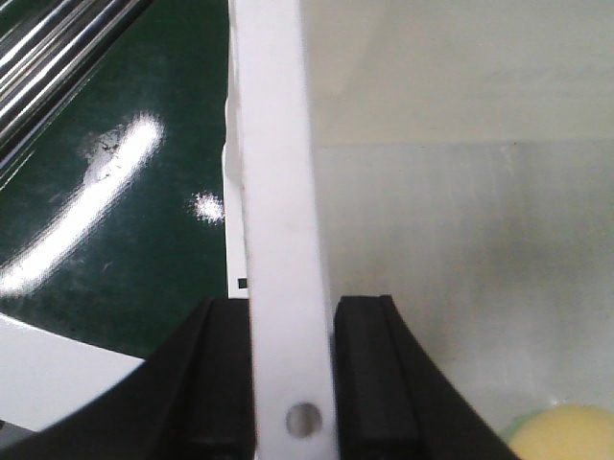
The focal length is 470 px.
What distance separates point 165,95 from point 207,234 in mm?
156

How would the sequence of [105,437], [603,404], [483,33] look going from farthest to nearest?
[603,404]
[483,33]
[105,437]

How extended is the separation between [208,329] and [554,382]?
303 millimetres

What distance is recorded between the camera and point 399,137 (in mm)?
330

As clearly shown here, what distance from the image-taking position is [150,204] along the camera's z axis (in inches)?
17.06

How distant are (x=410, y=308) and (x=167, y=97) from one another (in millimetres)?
312

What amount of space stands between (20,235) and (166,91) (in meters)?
0.189

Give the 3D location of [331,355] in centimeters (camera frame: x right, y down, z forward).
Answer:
(0.7, 2.6, 8.5)

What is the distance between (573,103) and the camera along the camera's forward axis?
305 mm

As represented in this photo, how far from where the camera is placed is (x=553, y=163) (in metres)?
0.356

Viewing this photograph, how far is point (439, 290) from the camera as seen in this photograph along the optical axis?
32.6 cm

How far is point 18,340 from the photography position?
0.360m

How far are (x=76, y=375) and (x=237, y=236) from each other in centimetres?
15.6

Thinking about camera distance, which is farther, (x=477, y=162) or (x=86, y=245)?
(x=86, y=245)

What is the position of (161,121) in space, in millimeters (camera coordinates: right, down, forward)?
(-129, -86, 467)

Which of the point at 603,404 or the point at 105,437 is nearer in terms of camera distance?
the point at 105,437

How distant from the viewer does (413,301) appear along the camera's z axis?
1.074 feet

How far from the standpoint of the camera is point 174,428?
6.9 cm

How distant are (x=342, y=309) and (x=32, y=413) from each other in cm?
32.6

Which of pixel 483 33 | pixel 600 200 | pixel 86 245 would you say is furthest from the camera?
pixel 86 245

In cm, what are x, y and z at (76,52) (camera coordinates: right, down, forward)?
(-21.8, -15.7, 48.2)

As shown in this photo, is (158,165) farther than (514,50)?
Yes

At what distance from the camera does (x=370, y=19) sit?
0.196 metres
